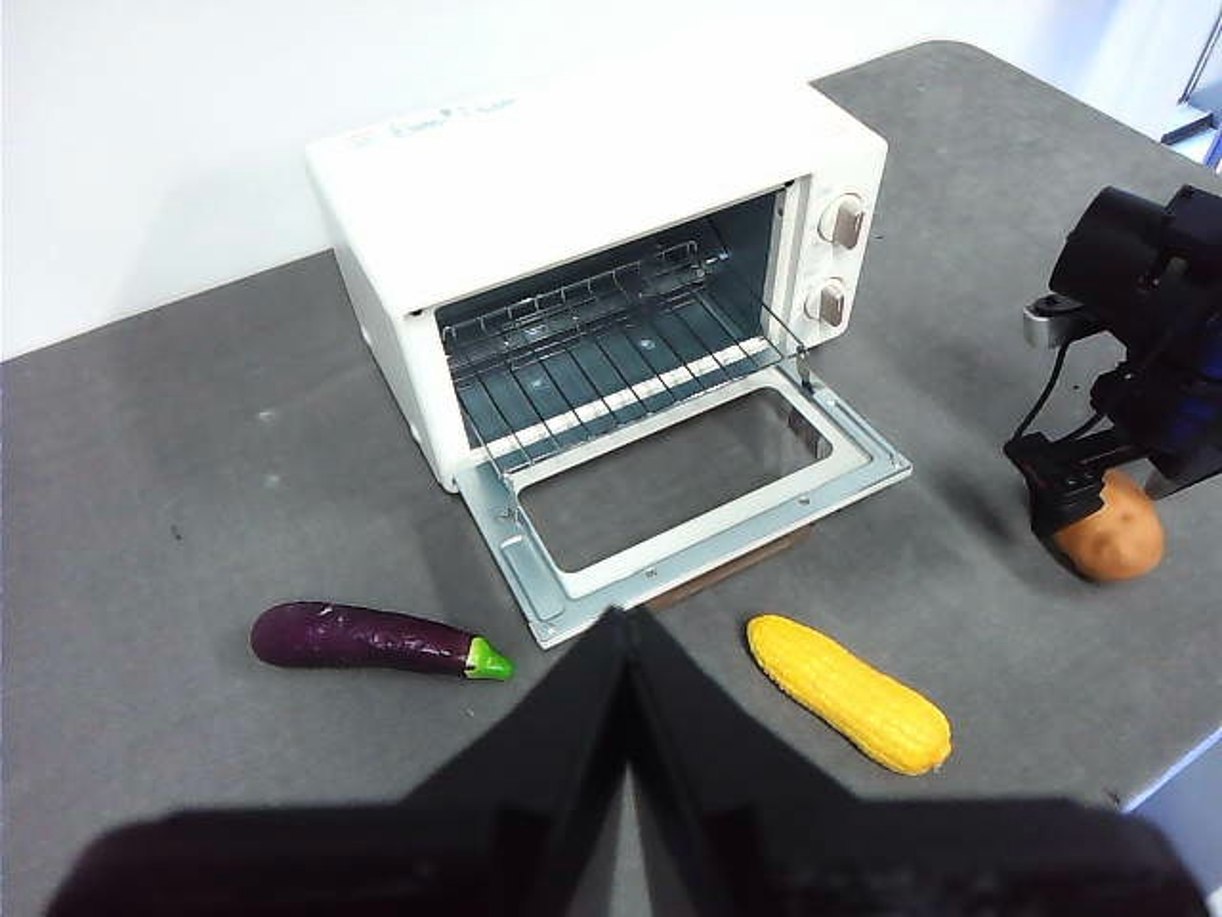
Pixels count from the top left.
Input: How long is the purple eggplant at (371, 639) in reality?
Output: 15.7 centimetres.
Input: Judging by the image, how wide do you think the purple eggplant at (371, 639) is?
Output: 3.6 centimetres.
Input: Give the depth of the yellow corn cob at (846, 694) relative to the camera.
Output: 51.6 centimetres.
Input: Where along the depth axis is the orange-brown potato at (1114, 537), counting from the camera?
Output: 56.7 centimetres.
